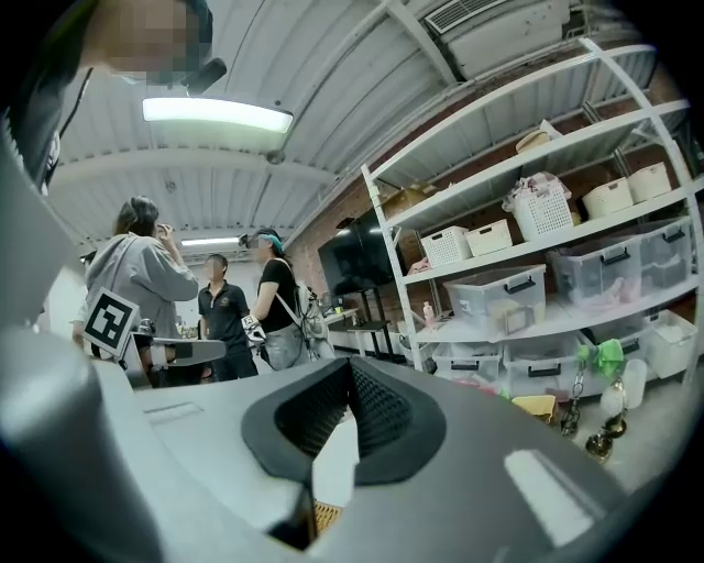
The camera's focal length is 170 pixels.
**Question:** The point at (422, 251) is how far from the camera?
(A) 2.6ft
(B) 0.7ft
(C) 4.9ft
(D) 1.3ft
**Answer:** (C)

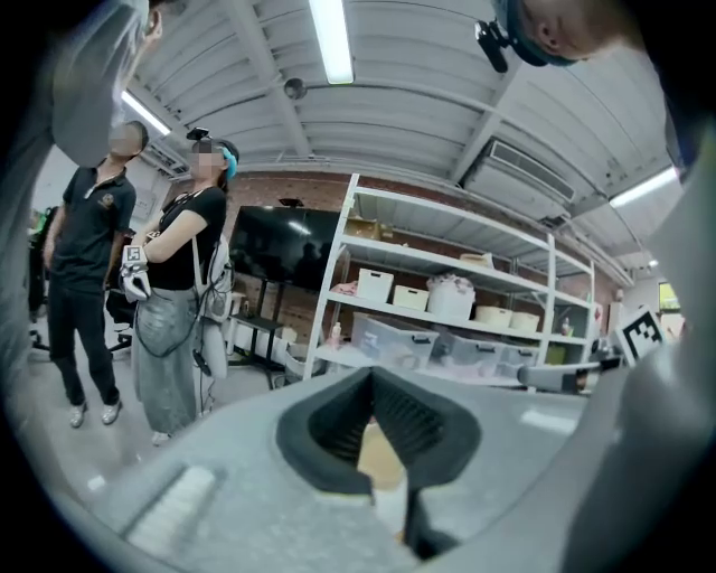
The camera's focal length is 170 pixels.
**Question:** The point at (323, 187) is how far from the camera?
(A) 11.0ft
(B) 19.6ft
(C) 6.1ft
**Answer:** (C)

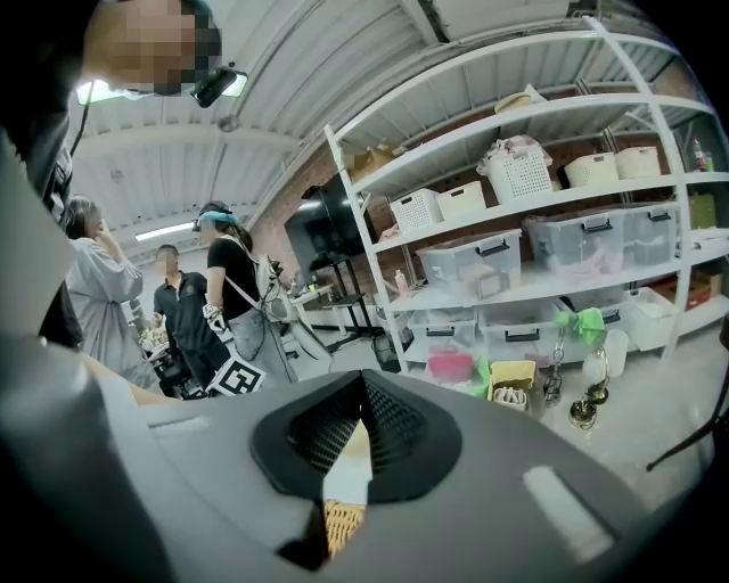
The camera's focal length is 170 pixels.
**Question:** The point at (312, 279) is how far from the camera?
(A) 13.9ft
(B) 7.5ft
**Answer:** (B)

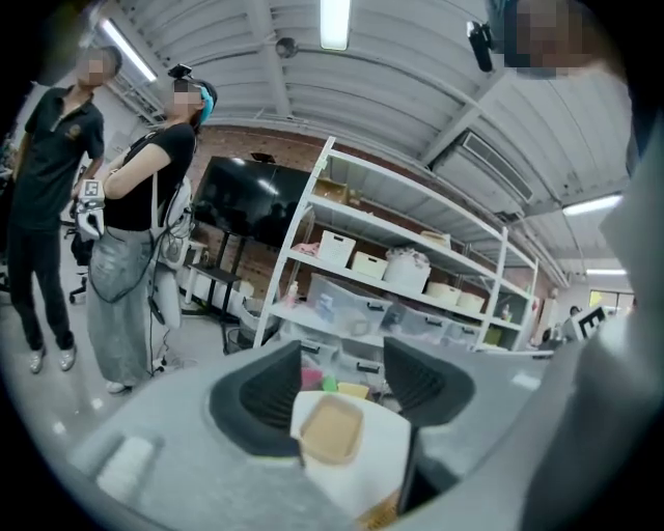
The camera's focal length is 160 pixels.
**Question:** The point at (287, 135) is how far from the camera?
(A) 2.8ft
(B) 5.3ft
**Answer:** (B)

